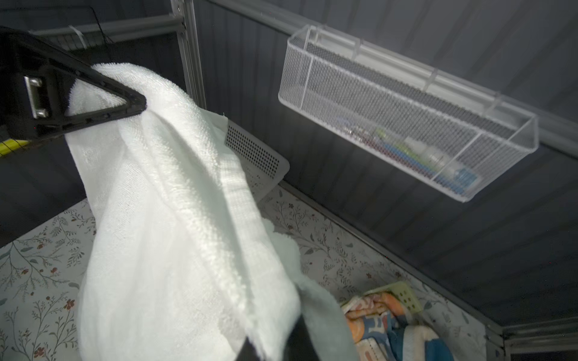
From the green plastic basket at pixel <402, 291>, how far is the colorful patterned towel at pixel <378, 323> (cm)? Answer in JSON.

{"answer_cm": 11.8}

